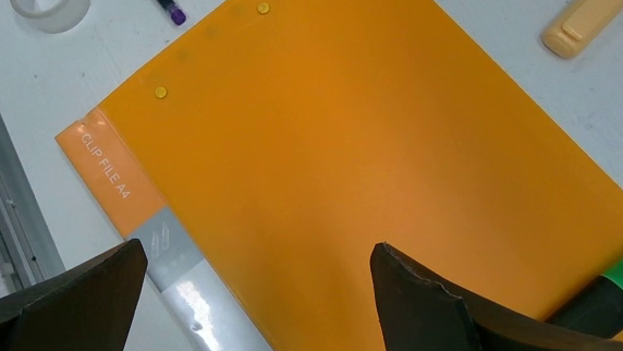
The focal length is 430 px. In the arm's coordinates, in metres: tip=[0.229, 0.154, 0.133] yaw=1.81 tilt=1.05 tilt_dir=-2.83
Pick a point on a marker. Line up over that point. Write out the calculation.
Marker: pixel (173, 11)
Going straight down, the gripper lands at: (287, 262)
Offset right in the picture ≈ -0.080 m
Offset up in the picture ≈ 0.172 m
Picture right, in the arm's axes = (cos(yaw), sin(yaw)) = (cos(1.81), sin(1.81)) = (-0.237, 0.972)
Picture up, in the arm's axes = (-sin(yaw), cos(yaw)) = (-0.972, -0.237)
Move = offset right * picture right + offset up * picture up = -0.080 * (-0.237, 0.972) + 0.172 * (-0.972, -0.237) = (-0.148, -0.119) m
Goal = tip + move = (0.229, 0.154) + (-0.148, -0.119) = (0.081, 0.035) m
Distance to move = sqrt((-0.148)^2 + (-0.119)^2) = 0.190 m
Lined up to begin with (within 0.02 m)? 0.190 >= 0.02, so no
